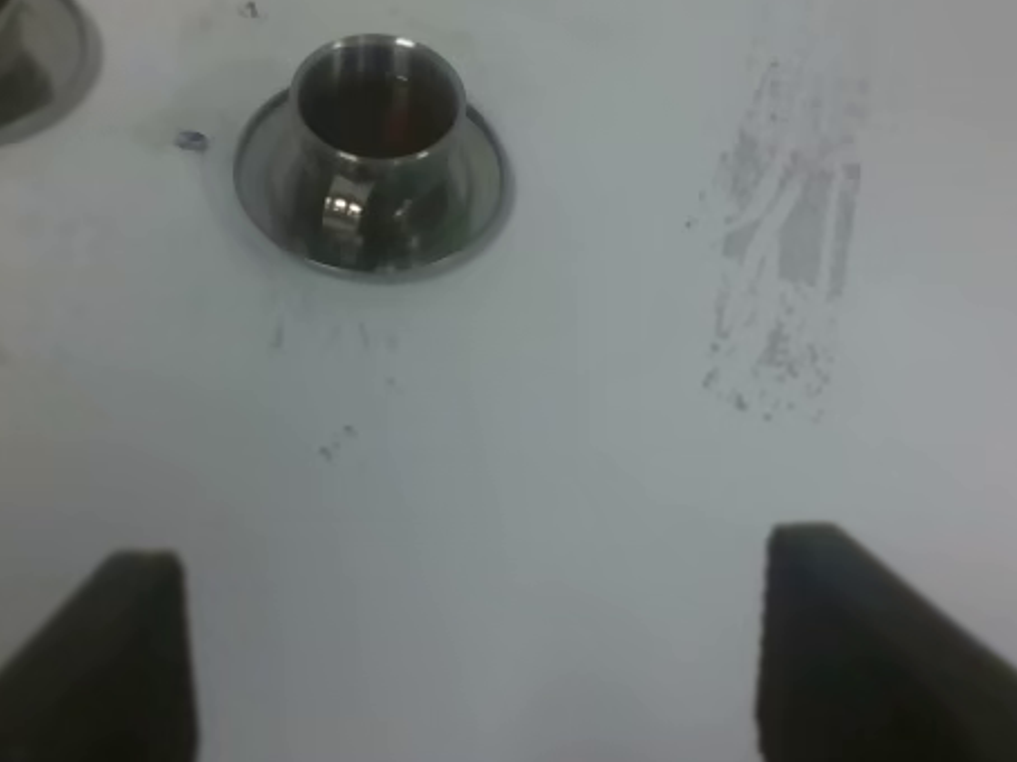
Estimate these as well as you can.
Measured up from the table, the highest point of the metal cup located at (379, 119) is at 2 in.
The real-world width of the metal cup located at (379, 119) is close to 2 in.
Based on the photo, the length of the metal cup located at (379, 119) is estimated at 3 in.
